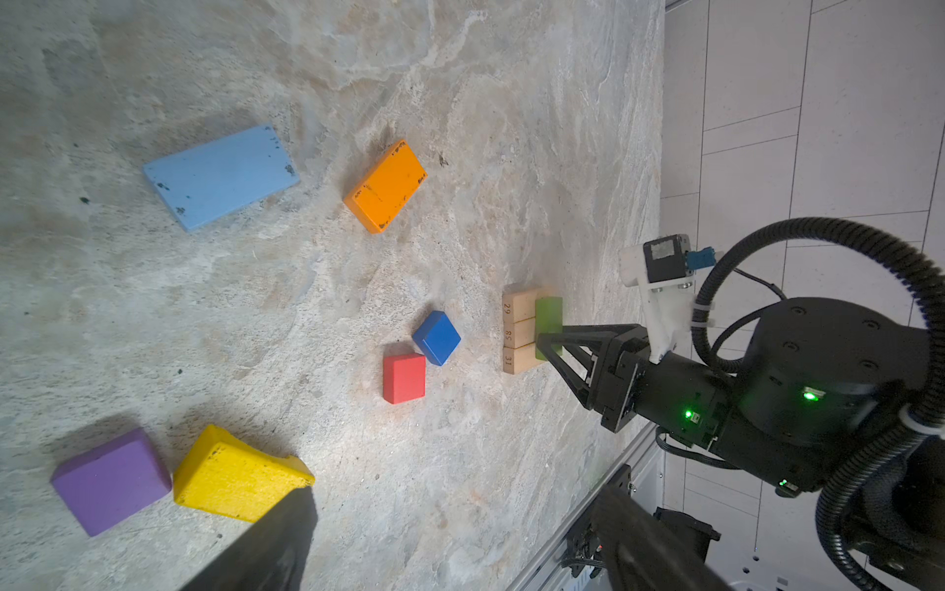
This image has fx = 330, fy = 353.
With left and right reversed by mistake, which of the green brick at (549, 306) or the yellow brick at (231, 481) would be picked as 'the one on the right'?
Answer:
The yellow brick
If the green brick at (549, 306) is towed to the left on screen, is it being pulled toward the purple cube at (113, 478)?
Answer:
Yes
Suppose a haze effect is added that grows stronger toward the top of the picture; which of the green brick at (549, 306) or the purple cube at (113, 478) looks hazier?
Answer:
The green brick
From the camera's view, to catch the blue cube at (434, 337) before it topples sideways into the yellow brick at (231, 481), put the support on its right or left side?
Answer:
Left
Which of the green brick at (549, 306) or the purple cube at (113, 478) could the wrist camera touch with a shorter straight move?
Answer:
The purple cube
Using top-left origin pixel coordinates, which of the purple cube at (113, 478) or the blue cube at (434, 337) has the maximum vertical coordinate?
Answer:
The purple cube
